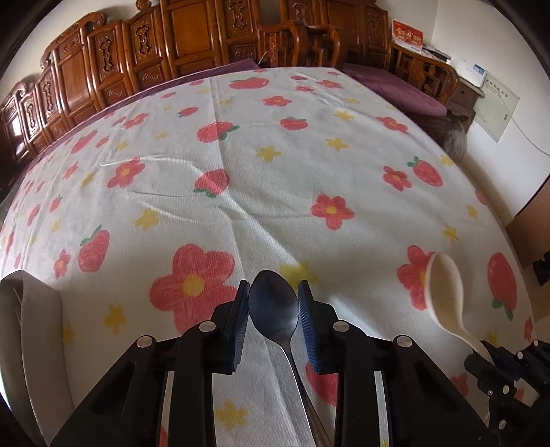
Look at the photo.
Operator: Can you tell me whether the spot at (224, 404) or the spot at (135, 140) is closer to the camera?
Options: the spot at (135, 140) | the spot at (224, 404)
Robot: the spot at (224, 404)
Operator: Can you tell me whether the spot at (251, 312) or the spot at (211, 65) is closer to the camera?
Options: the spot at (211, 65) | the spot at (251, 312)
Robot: the spot at (251, 312)
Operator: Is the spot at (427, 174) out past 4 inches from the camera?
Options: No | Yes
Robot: Yes
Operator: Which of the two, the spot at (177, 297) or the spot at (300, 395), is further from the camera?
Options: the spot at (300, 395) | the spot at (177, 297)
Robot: the spot at (177, 297)
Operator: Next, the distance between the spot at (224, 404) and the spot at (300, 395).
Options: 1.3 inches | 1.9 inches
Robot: 1.9 inches
